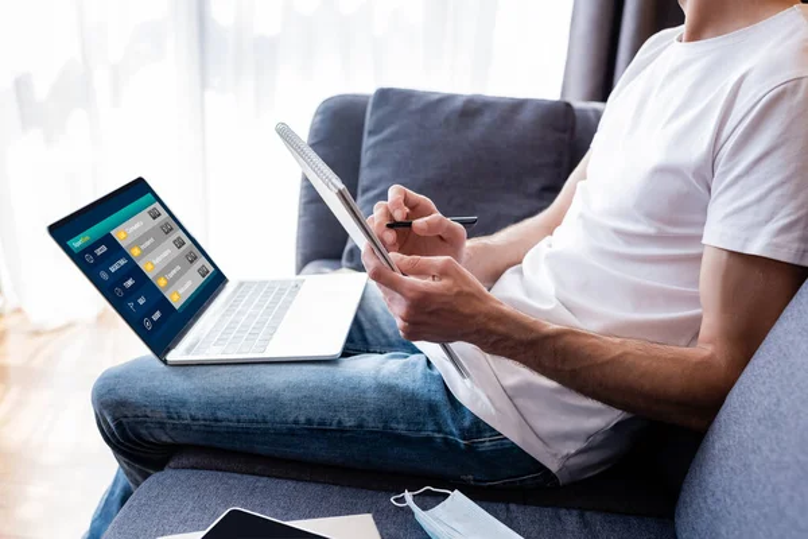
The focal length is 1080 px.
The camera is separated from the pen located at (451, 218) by 120 centimetres.
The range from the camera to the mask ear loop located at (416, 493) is 114 centimetres.
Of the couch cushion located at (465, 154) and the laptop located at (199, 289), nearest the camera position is the laptop.
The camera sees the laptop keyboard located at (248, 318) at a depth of 130 centimetres.
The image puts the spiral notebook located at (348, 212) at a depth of 100 centimetres.
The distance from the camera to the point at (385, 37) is 205 centimetres.
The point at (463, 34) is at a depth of 202 centimetres.
